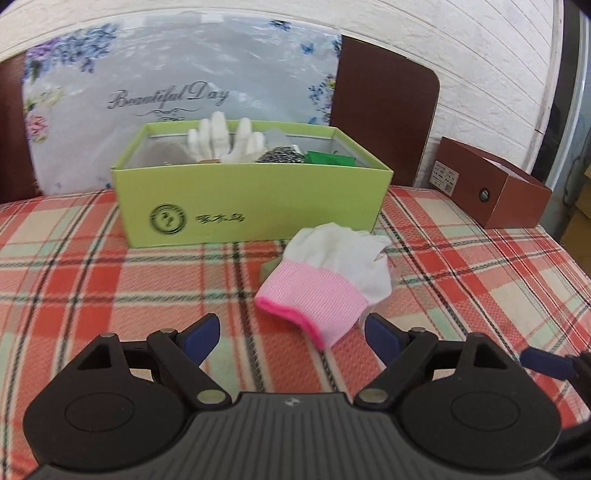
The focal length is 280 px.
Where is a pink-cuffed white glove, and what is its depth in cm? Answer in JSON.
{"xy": [333, 272], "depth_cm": 21.7}
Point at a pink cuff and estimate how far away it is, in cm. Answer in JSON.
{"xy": [318, 300], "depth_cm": 19.7}
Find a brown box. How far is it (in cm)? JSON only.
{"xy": [497, 194], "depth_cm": 36.2}
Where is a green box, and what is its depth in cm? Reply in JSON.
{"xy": [195, 202], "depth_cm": 23.6}
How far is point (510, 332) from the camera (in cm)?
23.1
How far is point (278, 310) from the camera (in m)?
0.19
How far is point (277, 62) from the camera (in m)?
0.31
